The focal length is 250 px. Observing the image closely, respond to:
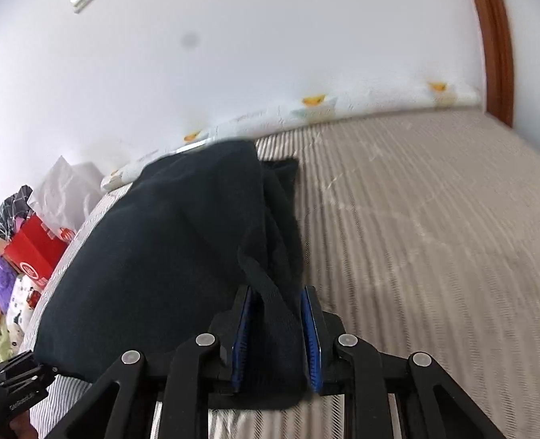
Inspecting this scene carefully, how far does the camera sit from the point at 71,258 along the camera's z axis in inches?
15.09

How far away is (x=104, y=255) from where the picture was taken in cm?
18.8

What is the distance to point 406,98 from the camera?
0.371 meters

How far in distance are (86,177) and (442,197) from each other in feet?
2.543

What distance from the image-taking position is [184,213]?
0.654 ft

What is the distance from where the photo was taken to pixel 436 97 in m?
0.352

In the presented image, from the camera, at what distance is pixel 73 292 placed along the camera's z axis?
17.0 cm

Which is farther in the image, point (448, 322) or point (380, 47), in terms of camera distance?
point (380, 47)

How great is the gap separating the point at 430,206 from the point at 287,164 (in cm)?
17.9

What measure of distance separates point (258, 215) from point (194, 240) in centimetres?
5.1

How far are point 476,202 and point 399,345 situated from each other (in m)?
0.174

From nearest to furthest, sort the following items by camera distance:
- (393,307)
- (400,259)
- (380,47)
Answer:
(393,307), (400,259), (380,47)

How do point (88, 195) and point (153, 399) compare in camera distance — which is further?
point (88, 195)

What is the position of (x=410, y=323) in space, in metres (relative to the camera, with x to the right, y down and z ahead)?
(0.096, 0.071, 0.141)

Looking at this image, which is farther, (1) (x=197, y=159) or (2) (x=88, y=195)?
(2) (x=88, y=195)

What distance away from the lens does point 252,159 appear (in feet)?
0.785

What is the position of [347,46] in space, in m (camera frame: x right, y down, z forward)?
(0.139, -0.323, 0.366)

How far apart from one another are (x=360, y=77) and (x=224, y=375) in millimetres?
502

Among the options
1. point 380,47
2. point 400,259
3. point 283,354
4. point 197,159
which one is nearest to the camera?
point 283,354

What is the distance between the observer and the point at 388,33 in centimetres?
33.4

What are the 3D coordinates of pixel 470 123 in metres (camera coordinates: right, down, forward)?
(0.343, -0.170, 0.302)

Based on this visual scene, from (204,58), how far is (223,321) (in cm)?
47.5

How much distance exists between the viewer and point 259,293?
5.26 inches
